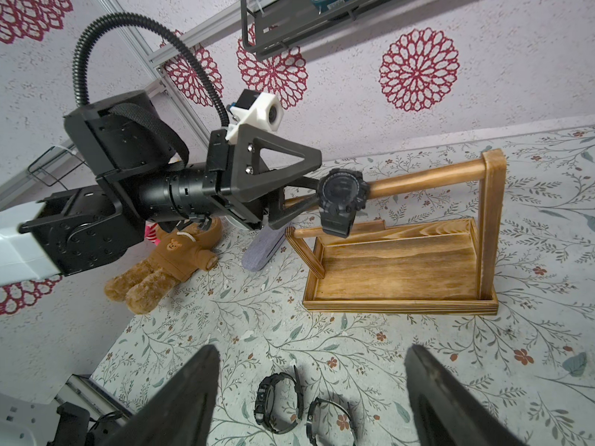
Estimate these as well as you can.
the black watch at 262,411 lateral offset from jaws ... 7.4 centimetres left.
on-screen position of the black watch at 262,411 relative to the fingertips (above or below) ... Below.
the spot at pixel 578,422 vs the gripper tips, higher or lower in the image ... Lower.
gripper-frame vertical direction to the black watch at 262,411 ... Down.
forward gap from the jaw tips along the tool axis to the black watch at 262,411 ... 13.9 centimetres.
